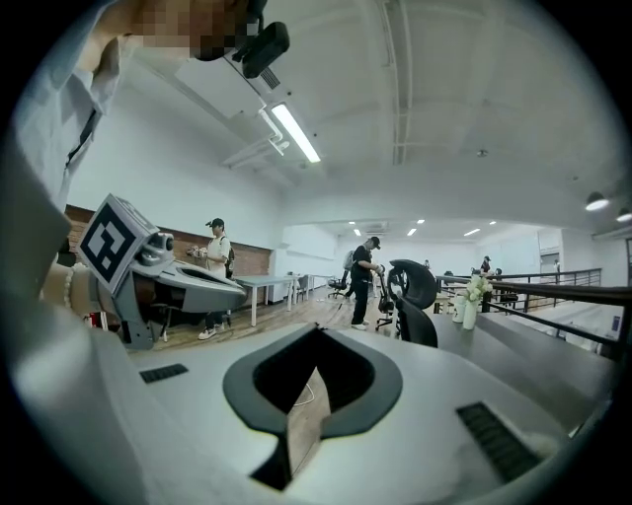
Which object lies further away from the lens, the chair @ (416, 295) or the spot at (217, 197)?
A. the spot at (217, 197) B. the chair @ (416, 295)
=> A.
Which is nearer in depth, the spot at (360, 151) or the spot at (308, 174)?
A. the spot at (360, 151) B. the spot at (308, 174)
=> A.
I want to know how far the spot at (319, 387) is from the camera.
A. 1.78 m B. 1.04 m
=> B.
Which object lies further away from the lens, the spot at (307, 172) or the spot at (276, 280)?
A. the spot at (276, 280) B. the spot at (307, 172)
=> B.
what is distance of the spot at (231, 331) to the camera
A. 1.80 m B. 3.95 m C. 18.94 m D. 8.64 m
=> A.
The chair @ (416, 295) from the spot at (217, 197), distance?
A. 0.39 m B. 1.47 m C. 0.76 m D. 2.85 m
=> D.
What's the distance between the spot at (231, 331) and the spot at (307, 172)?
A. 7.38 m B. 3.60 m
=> B.
